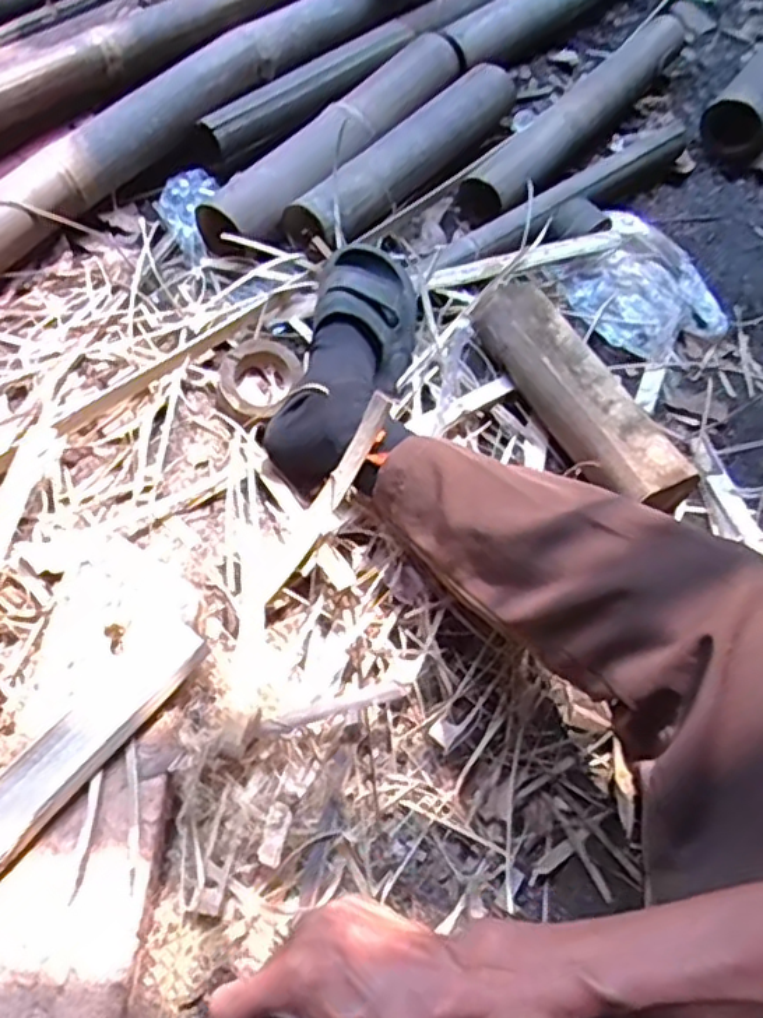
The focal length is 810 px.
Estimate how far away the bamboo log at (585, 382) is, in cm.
82.6
